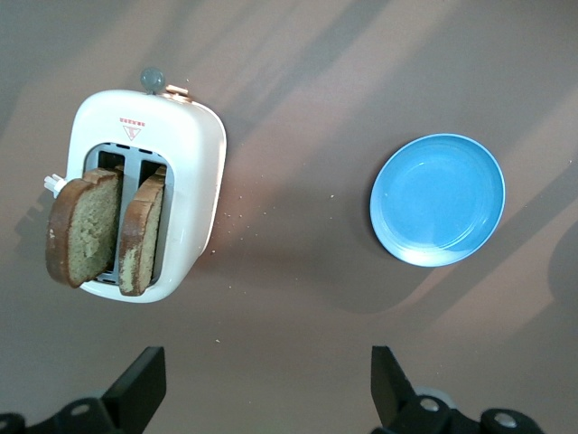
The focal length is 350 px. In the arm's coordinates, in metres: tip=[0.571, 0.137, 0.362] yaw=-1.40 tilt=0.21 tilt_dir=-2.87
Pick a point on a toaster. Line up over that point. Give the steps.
Toaster: pixel (141, 131)
Where the gripper would land: (279, 190)
Error right in the image ≈ -0.128 m
Error up in the image ≈ 0.095 m
Image right, in the arm's axes = (cos(yaw), sin(yaw)) = (cos(-1.40), sin(-1.40)) = (0.170, -0.985)
Image up, in the arm's axes = (-sin(yaw), cos(yaw)) = (0.985, 0.170)
Move = error right · image right + error up · image up = -0.128 · (0.170, -0.985) + 0.095 · (0.985, 0.170) = (0.072, 0.142) m
Goal = tip + move = (0.571, 0.137) + (0.072, 0.142) = (0.643, 0.279) m
Length of the move = √(0.072² + 0.142²) = 0.159 m
Lined up already (within 0.02 m)? 0.159 ≥ 0.02, so no
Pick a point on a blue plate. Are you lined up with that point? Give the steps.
Blue plate: pixel (438, 193)
Where the gripper would land: (279, 190)
Error right in the image ≈ 0.238 m
Error up in the image ≈ -0.010 m
Image right, in the arm's axes = (cos(yaw), sin(yaw)) = (cos(-1.40), sin(-1.40)) = (0.170, -0.985)
Image up, in the arm's axes = (-sin(yaw), cos(yaw)) = (0.985, 0.170)
Move = error right · image right + error up · image up = 0.238 · (0.170, -0.985) + (-0.010) · (0.985, 0.170) = (0.031, -0.236) m
Goal = tip + move = (0.571, 0.137) + (0.031, -0.236) = (0.602, -0.099) m
Length of the move = √(0.031² + (-0.236)²) = 0.238 m
Lined up (within 0.02 m)? 0.238 ≥ 0.02, so no
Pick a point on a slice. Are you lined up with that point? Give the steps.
Slice: pixel (83, 221)
Where the gripper would land: (279, 190)
Error right in the image ≈ -0.171 m
Error up in the image ≈ 0.020 m (as if seen from straight overhead; perspective puts the point's pixel below the landing spot)
Image right, in the arm's axes = (cos(yaw), sin(yaw)) = (cos(-1.40), sin(-1.40)) = (0.170, -0.985)
Image up, in the arm's axes = (-sin(yaw), cos(yaw)) = (0.985, 0.170)
Move = error right · image right + error up · image up = -0.171 · (0.170, -0.985) + 0.020 · (0.985, 0.170) = (-0.009, 0.172) m
Goal = tip + move = (0.571, 0.137) + (-0.009, 0.172) = (0.562, 0.309) m
Length of the move = √((-0.009)² + 0.172²) = 0.172 m
Lined up (within 0.02 m)? 0.172 ≥ 0.02, so no
